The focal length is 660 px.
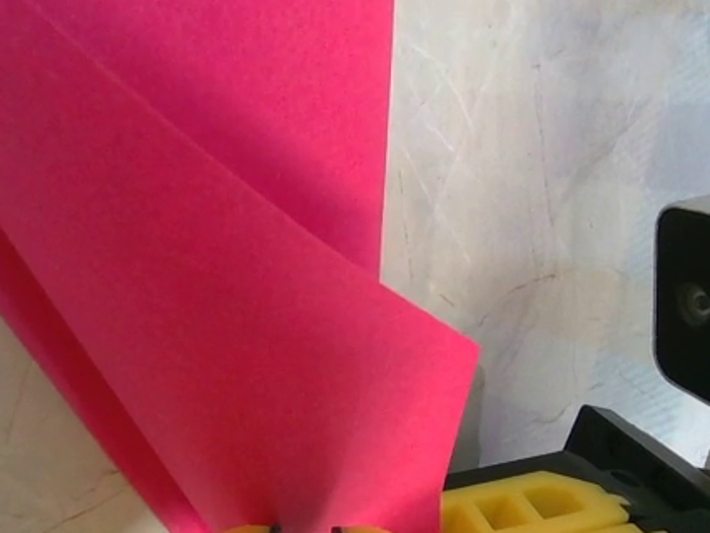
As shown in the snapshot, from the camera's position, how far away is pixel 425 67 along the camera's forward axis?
0.397ft

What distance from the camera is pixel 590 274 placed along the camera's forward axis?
0.670 feet

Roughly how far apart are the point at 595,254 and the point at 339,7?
0.135m

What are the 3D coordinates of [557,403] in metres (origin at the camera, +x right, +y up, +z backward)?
(0.063, -0.043, -0.208)

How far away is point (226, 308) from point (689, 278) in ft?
0.352

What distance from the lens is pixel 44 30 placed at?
60 mm

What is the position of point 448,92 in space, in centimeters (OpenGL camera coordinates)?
(1.7, 3.3, -12.8)

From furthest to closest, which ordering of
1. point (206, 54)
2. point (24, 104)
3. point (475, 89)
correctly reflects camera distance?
1. point (475, 89)
2. point (206, 54)
3. point (24, 104)

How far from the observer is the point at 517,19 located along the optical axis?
0.141 meters

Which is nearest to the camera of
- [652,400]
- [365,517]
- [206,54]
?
[206,54]

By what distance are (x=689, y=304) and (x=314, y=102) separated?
0.096 m

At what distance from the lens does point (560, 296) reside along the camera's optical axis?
0.626ft

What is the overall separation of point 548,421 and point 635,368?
0.077 meters

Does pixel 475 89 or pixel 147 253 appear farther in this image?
pixel 475 89

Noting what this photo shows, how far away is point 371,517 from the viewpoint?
0.102 m

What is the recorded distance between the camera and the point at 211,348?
7.8 centimetres

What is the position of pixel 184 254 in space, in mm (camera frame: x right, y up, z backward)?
(-19, 1, -73)

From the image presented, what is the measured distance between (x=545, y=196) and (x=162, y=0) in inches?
4.61

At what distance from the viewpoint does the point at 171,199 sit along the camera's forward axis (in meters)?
0.070

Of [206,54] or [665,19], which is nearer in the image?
[206,54]

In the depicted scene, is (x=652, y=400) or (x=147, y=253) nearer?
(x=147, y=253)

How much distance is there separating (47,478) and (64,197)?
3.8 centimetres

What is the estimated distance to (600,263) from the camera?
0.209 m
